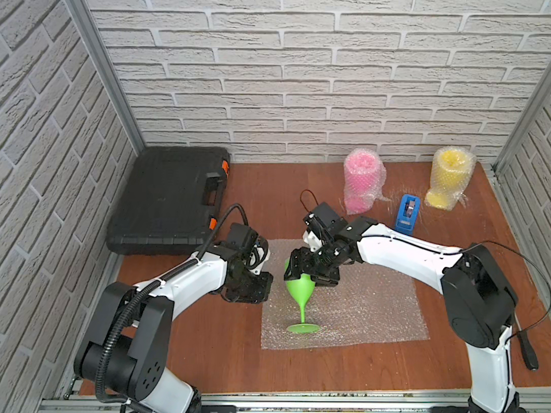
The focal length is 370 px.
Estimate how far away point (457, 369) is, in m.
0.834
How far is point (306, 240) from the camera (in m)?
0.886
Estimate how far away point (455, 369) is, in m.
0.834
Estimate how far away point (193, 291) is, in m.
0.562
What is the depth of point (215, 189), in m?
1.103
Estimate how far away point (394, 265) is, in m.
0.611
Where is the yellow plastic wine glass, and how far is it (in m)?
(448, 175), 0.992 m
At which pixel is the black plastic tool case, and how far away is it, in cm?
(167, 203), 103.0 cm
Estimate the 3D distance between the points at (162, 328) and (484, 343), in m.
0.435
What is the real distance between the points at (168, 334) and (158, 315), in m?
0.038
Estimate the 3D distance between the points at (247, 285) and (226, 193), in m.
0.442
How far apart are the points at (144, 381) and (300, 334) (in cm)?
47.1
